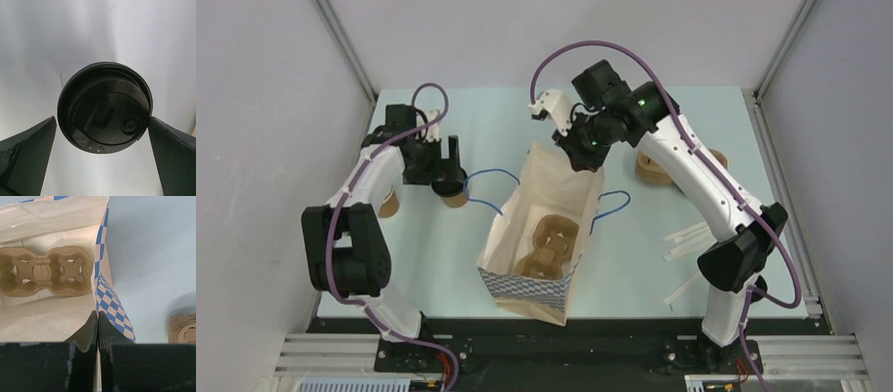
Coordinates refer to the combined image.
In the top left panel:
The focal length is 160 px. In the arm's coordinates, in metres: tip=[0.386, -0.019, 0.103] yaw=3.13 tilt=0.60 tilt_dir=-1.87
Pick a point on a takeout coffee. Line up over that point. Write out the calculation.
Takeout coffee: pixel (104, 109)
Where the gripper would land: (101, 120)
Error right in the picture ~ 0.001 m
Error up in the picture ~ 0.016 m
Picture right, in the arm's axes = (cos(yaw), sin(yaw)) = (cos(3.13), sin(3.13)) = (-1.000, 0.012)
Picture up, in the arm's axes = (-sin(yaw), cos(yaw)) = (-0.012, -1.000)
Move = error right * picture right + error up * picture up = 0.001 * (-1.000, 0.012) + 0.016 * (-0.012, -1.000) = (-0.001, -0.016) m
Goal = tip + move = (0.386, -0.019) + (-0.001, -0.016) = (0.385, -0.035) m
Length of the move = sqrt((-0.001)**2 + (-0.016)**2) = 0.016 m
Lined up to begin with (within 0.02 m)? 0.016 < 0.02, so yes
